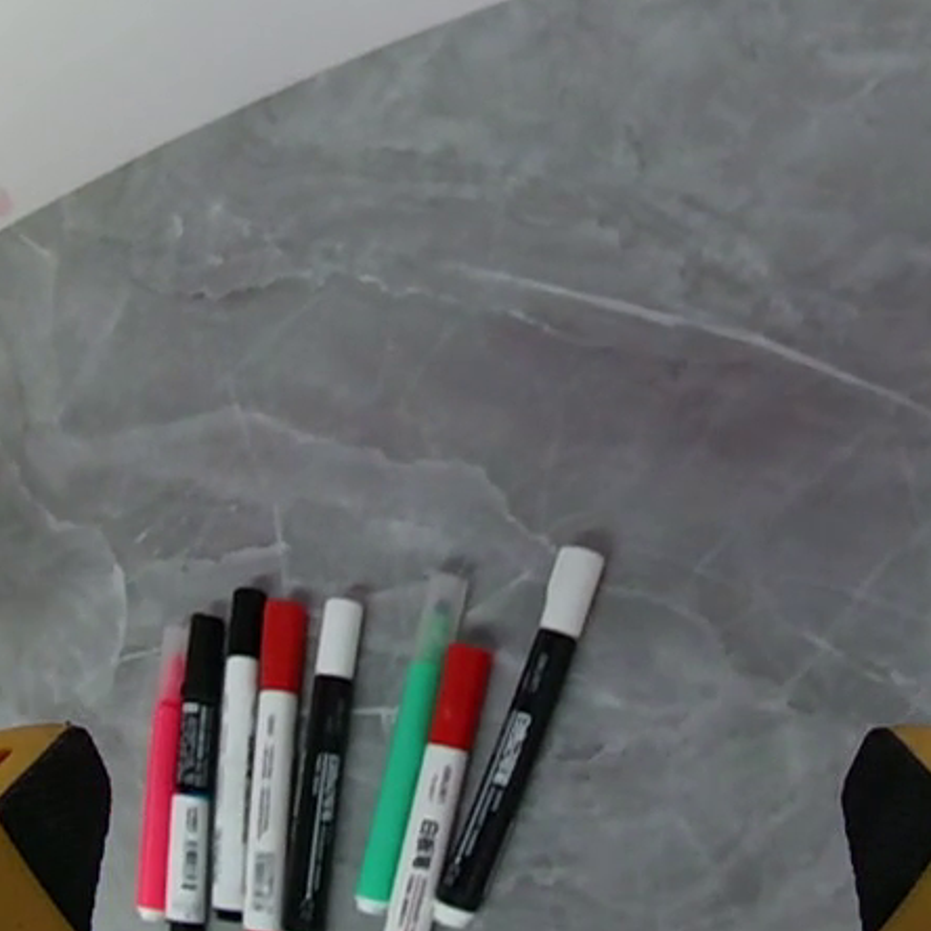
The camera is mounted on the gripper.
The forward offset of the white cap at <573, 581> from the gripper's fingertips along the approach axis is 18 centimeters.
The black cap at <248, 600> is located 29 centimeters from the end effector's fingertips.
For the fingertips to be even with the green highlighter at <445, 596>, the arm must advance 19 centimeters.
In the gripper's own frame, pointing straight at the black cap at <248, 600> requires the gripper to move down.
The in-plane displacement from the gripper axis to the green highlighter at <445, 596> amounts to 1 centimeter to the left and 15 centimeters down.
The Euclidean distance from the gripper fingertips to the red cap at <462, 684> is 22 centimeters.
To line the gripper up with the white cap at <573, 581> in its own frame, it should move 3 centimeters to the right and 13 centimeters down.
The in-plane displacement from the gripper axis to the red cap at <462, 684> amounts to 1 centimeter to the left and 16 centimeters down.
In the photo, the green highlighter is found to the left of the gripper.
